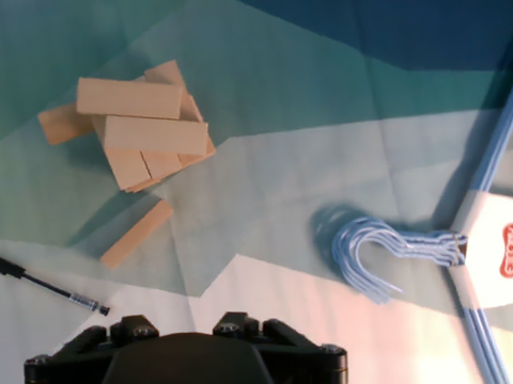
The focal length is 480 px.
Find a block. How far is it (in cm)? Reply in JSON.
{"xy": [159, 213], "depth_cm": 42.2}
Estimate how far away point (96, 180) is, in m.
0.443
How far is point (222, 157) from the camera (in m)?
0.445
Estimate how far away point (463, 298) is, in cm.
43.9
